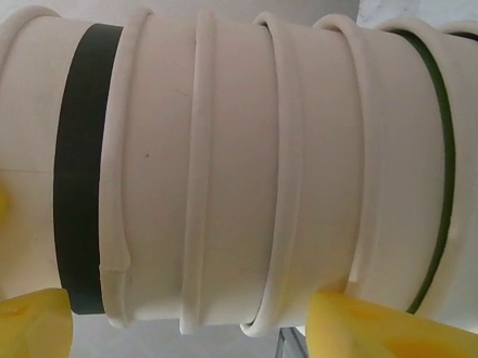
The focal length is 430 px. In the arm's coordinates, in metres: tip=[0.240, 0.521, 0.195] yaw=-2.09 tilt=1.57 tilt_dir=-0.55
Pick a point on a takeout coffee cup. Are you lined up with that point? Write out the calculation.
Takeout coffee cup: pixel (57, 187)
Going straight down, the gripper lands at: (189, 311)
Error right in the picture ≈ 0.027 m (as if seen from straight overhead; perspective puts the point's pixel left of the landing spot)
Error up in the picture ≈ 0.001 m
Picture right, in the arm's axes = (cos(yaw), sin(yaw)) = (cos(-2.09), sin(-2.09)) = (-0.496, -0.868)
Picture up, in the arm's axes = (-sin(yaw), cos(yaw)) = (0.868, -0.496)
Move = error right × picture right + error up × picture up = 0.027 × (-0.496, -0.868) + 0.001 × (0.868, -0.496) = (-0.013, -0.024) m
Goal = tip + move = (0.240, 0.521) + (-0.013, -0.024) = (0.227, 0.497) m
Distance to move = √((-0.013)² + (-0.024)²) = 0.027 m
Lined up (within 0.02 m)? 0.027 ≥ 0.02, so no
